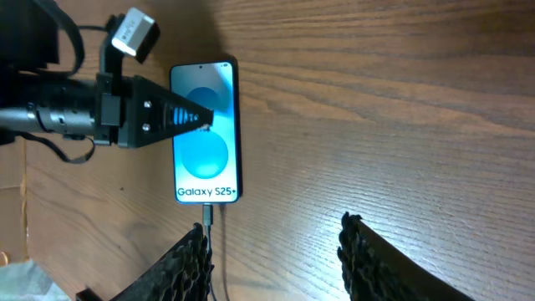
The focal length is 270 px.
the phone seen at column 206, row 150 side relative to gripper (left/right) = Left.
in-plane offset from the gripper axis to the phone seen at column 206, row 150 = Left by 6.7 cm, down by 5.7 cm.
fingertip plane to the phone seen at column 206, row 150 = 20.4 cm.
